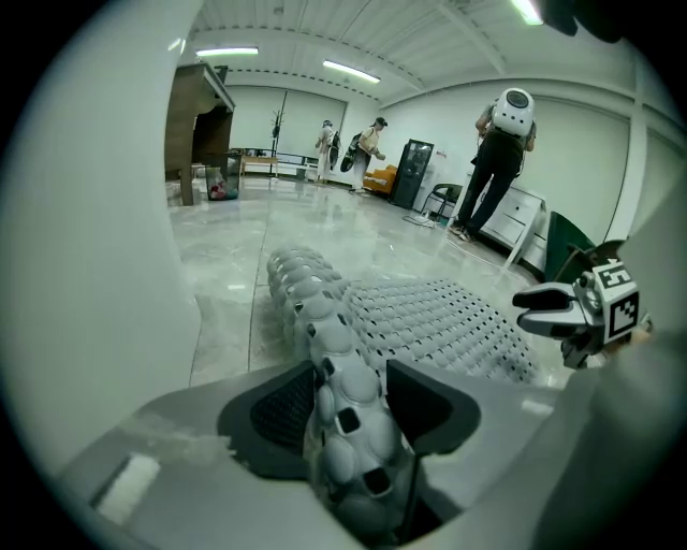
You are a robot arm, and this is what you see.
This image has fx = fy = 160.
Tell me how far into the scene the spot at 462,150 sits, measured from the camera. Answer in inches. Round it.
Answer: Looking through the camera, the spot at 462,150 is about 75 in away.
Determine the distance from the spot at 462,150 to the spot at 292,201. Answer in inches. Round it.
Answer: The vector from the spot at 462,150 to the spot at 292,201 has a length of 115 in.
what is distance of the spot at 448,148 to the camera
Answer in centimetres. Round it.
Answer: In this image, the depth of the spot at 448,148 is roughly 201 cm.
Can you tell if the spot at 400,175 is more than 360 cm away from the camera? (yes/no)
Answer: no
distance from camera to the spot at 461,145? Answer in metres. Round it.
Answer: In camera coordinates, the spot at 461,145 has a depth of 1.81 m.
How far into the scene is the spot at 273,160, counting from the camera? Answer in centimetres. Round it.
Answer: From the lens, the spot at 273,160 is about 280 cm away.
